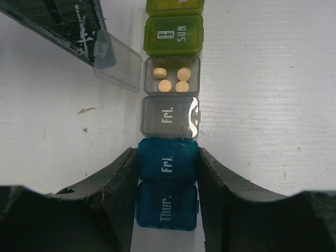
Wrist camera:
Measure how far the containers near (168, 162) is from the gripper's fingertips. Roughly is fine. Around 2 cm to the containers near (168, 162).
